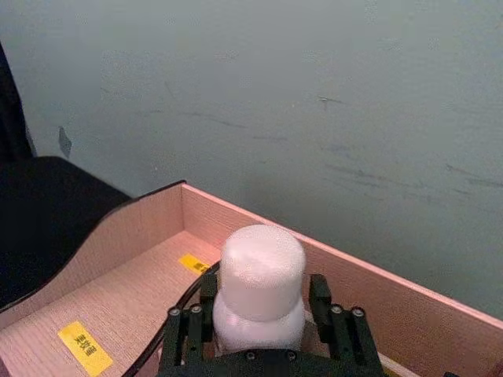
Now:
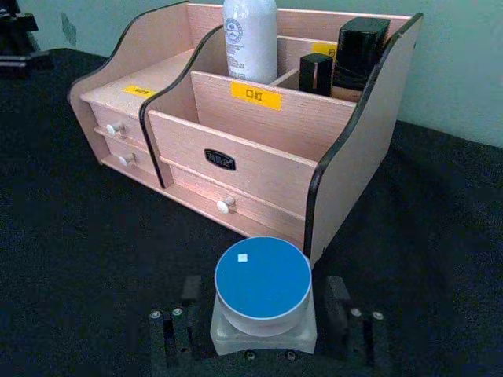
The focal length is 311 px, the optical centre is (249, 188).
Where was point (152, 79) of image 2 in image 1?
[111, 307]
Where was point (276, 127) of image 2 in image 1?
out of view
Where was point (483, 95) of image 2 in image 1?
out of view
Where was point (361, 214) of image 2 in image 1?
out of view
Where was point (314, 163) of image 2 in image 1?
out of view
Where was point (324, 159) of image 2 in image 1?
out of view
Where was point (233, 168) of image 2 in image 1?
out of view
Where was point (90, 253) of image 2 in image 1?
out of view
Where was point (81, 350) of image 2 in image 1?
out of view
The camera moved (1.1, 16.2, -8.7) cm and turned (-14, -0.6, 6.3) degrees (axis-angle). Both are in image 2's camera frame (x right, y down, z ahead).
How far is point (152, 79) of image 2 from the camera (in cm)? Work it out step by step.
Match in image 1: (111, 307)
Lens distortion: small
Corrected for the turn = (111, 307) rotated by (14, 0.6, -6.3) degrees = (132, 239)
Disparity in y = 239 - 79 = 160 px
Pixels from centre = 239 - 188 = 51 px
Depth = (focal length * move down - pixels from centre * move ahead) / disparity = (311 * 16.2 - 51 * (-8.7)) / 160 = (5038.2 - (-443.7)) / 160 = 5481.9 / 160 = 34.3 cm
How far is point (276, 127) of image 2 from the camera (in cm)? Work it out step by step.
Match in image 1: out of view, so can't triangulate
Depth ≈ 26.3 cm
